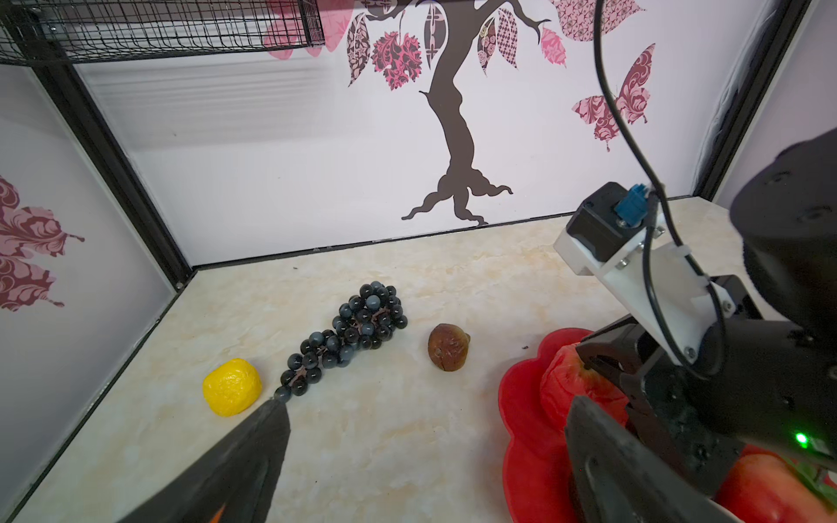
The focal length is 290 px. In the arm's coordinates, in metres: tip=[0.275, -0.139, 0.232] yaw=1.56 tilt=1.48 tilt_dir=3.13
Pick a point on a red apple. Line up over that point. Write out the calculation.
Red apple: at (565, 384)
Going straight down, the gripper lands: below the image
Offset right in the image ~ 0.117 m
Offset up in the image ~ 0.102 m
Image right, in the arm's axes = (cos(yaw), sin(yaw)) = (cos(1.56), sin(1.56)) = (0.011, 1.000)
Image up, in the arm's axes = (-sin(yaw), cos(yaw)) = (-1.000, 0.011)
Move = offset right * image right + offset up * image up = 0.117 * (0.011, 1.000) + 0.102 * (-1.000, 0.011) = (-0.101, 0.118) m
Goal = tip + move = (0.275, -0.139) + (-0.101, 0.118) = (0.174, -0.021) m
Distance to move = sqrt((-0.101)**2 + 0.118**2) = 0.155 m
Lined up already (within 0.02 m)? 0.155 >= 0.02, so no
